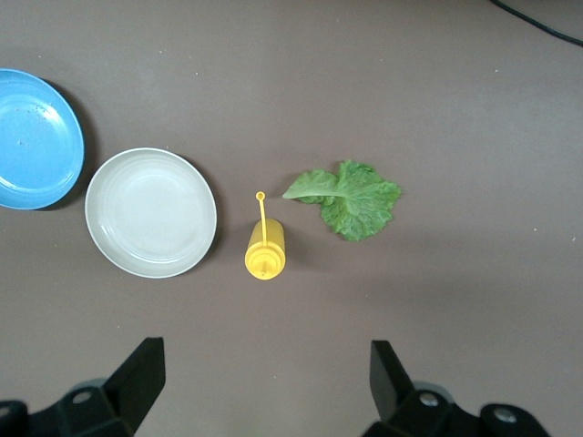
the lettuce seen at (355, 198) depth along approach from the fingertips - 36.7 centimeters
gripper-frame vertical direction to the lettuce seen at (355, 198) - up
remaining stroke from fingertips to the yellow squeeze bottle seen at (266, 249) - 24.4 centimeters
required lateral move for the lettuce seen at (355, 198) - right
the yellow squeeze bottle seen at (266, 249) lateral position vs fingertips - left by 1.8 centimeters
